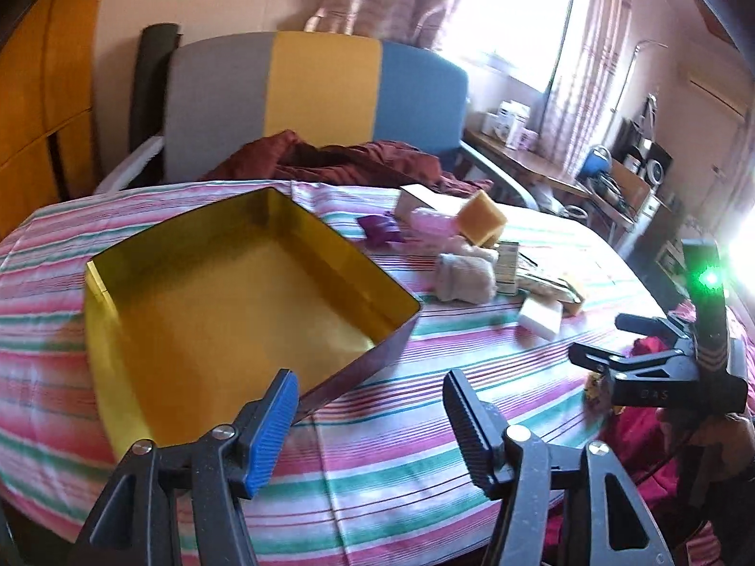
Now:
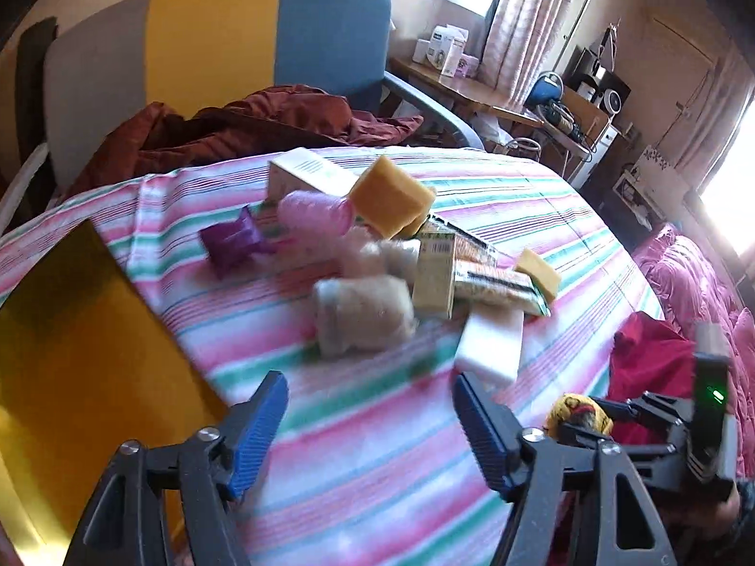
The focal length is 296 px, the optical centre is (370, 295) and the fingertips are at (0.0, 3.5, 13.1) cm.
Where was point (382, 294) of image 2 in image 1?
[480, 265]
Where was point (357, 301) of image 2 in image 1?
[466, 265]
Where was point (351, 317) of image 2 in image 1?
[462, 273]
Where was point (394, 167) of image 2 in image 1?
[487, 199]
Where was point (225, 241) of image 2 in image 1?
[378, 226]
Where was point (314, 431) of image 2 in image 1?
[432, 337]
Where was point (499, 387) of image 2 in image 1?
[547, 340]
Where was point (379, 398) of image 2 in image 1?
[473, 330]
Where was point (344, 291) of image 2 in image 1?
[459, 259]
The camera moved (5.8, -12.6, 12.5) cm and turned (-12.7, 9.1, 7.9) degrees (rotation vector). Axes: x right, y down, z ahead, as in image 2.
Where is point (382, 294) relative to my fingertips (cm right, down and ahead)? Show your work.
Same point in image 1: (480, 265)
Lens distortion: small
Without the rotation = (480, 265) rotated by (12.7, -9.1, -7.9) degrees = (424, 187)
Shift in y = 187 - 294 = -107 px
Pixels from centre = 187 - 295 = -108 px
Depth = (focal length * move down - pixels from centre * move ahead) / shift = (296 * (-12.6) - (-108) * 12.5) / (-107) = (-3729.6 - (-1350)) / (-107) = -2379.6 / (-107) = 22.2 cm
Right of the camera = (x - centre x) * depth / focal length = (382 - 370) * 22.2 / 296 = 0.9 cm
Down from the camera = (y - centre y) * depth / focal length = (294 - 295) * 22.2 / 296 = -0.1 cm
From the fingertips = (right, down, depth) - fingertips = (0.9, -0.1, 22.2) - (0.0, 3.5, 13.1) = (0.9, -3.6, 9.1) cm
Between the fingers? no
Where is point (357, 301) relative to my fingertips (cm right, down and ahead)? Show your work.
Same point in image 1: (466, 265)
Lens distortion: small
Without the rotation = (466, 265) rotated by (12.7, -9.1, -7.9) degrees = (410, 188)
Shift in y = 188 - 301 = -113 px
Pixels from centre = 188 - 295 = -107 px
Depth = (focal length * move down - pixels from centre * move ahead) / shift = (296 * (-12.6) - (-107) * 12.5) / (-113) = (-3729.6 - (-1337.5)) / (-113) = -2392.1 / (-113) = 21.2 cm
Right of the camera = (x - centre x) * depth / focal length = (357 - 370) * 21.2 / 296 = -0.9 cm
Down from the camera = (y - centre y) * depth / focal length = (301 - 295) * 21.2 / 296 = 0.4 cm
From the fingertips = (right, down, depth) - fingertips = (-0.9, 0.4, 21.2) - (0.0, 3.5, 13.1) = (-0.9, -3.1, 8.1) cm
Between the fingers? no
